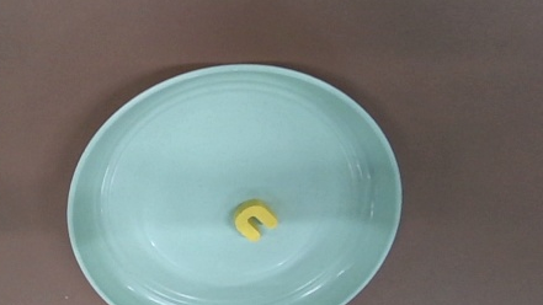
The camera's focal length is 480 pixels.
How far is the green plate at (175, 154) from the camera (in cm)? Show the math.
True size ≈ 19.3 cm
Edges: (68, 204), (400, 204)
Apparent size = 400 - 68 = 332 px
Depth = focal length * true size / apparent size = 480 * 19.3 / 332 = 27.9 cm
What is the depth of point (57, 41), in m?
0.252
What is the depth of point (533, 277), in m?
0.346
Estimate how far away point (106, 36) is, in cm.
25.2
